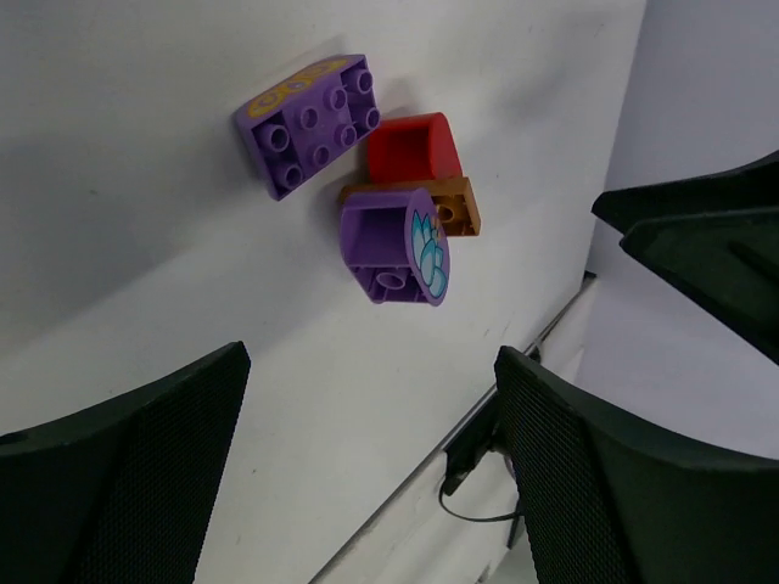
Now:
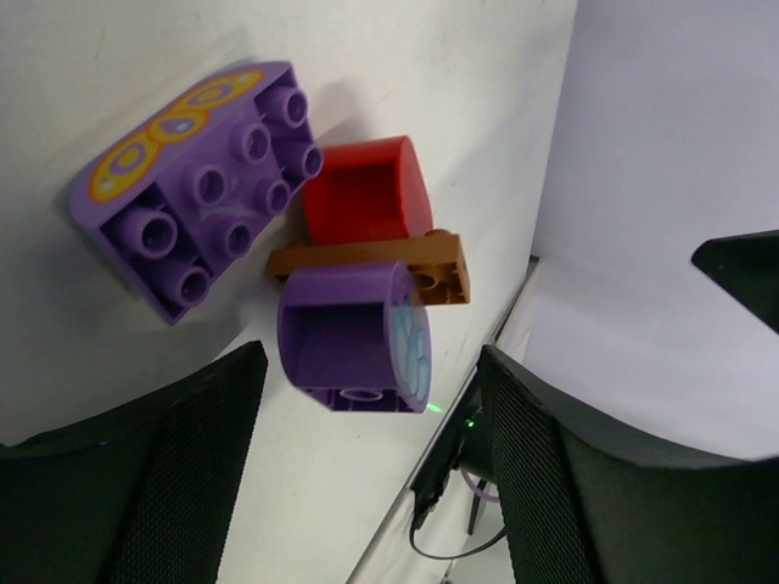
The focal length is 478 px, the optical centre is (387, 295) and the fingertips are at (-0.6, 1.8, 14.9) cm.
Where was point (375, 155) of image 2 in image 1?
[416, 122]
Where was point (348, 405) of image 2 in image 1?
[383, 293]
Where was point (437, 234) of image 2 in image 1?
[455, 177]
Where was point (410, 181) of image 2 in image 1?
[439, 142]
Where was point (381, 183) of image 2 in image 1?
[419, 142]
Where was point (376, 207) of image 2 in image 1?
[414, 158]
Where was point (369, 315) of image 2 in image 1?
[397, 219]
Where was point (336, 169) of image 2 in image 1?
[391, 132]
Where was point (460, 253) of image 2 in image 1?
[469, 189]
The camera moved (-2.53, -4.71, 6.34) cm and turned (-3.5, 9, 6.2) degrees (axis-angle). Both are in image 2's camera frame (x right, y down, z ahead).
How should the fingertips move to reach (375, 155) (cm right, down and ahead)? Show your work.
In image 1: (416, 122)
Lens distortion: small
With the camera's turn undone = (416, 122) rotated by (3.5, -9, -6.2) degrees = (320, 89)
Parallax in y = 89 - 155 = -66 px
Pixels from centre = 89 - 295 = -206 px
Depth = (focal length × move down - pixels from centre × move ahead) / parallax = (478 × (-4.71) - (-206) × 6.34) / (-66) = (-2251.38 - (-1306.04)) / (-66) = -945.34 / (-66) = 14.3 cm
Right of the camera = (x - centre x) × depth / focal length = (375 - 387) × 14.3 / 478 = -0.4 cm
Down from the camera = (y - centre y) × depth / focal length = (155 - 295) × 14.3 / 478 = -4.2 cm
Offset = (right, down, depth) - fingertips = (-0.4, -4.2, 14.3) - (-0.6, 1.8, 14.9) = (0.2, -6.0, -0.6) cm
Would closing now pinch that exact spot? no
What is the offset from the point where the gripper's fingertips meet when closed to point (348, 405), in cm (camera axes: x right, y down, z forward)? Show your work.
In image 1: (383, 293)
Lens distortion: small
With the camera's turn undone = (383, 293) rotated by (3.5, -9, -6.2) degrees = (305, 268)
Parallax in y = 268 - 405 = -137 px
Pixels from centre = 268 - 295 = -27 px
Depth = (focal length × move down - pixels from centre × move ahead) / parallax = (478 × (-4.71) - (-27) × 6.34) / (-137) = (-2251.38 - (-171.18)) / (-137) = -2080.2 / (-137) = 15.2 cm
Right of the camera = (x - centre x) × depth / focal length = (348 - 387) × 15.2 / 478 = -1.2 cm
Down from the camera = (y - centre y) × depth / focal length = (405 - 295) × 15.2 / 478 = 3.5 cm
Offset = (right, down, depth) - fingertips = (-1.2, 3.5, 15.2) - (-0.6, 1.8, 14.9) = (-0.6, 1.7, 0.3) cm
Would closing now pinch that exact spot? maybe
